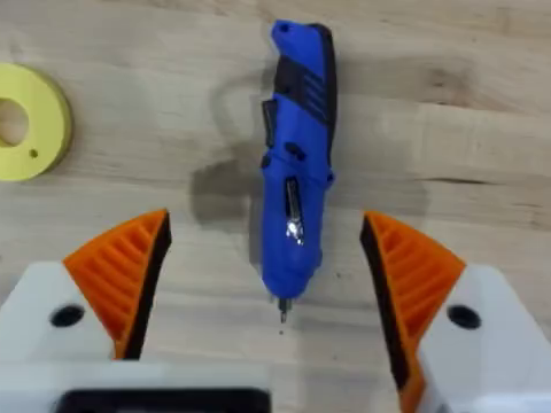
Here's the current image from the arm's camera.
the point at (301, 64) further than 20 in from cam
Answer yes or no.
no
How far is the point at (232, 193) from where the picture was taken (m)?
0.35 m
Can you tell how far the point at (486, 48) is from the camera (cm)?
34 cm
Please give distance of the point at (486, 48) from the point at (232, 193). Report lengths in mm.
230 mm
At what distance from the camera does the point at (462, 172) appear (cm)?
35 cm
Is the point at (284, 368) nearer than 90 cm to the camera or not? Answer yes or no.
yes
